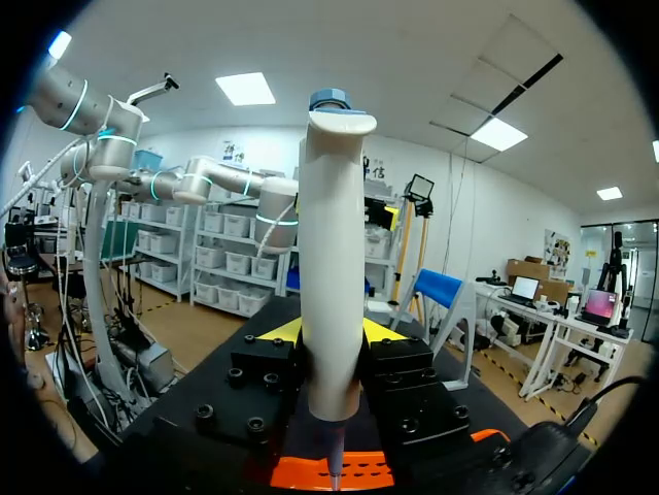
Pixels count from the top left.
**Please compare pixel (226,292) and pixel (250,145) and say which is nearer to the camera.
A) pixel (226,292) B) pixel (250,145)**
A)

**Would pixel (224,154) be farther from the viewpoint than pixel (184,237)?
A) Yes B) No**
A)

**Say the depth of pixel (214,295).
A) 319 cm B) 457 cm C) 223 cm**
C)

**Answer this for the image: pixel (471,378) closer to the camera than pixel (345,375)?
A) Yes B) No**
B)

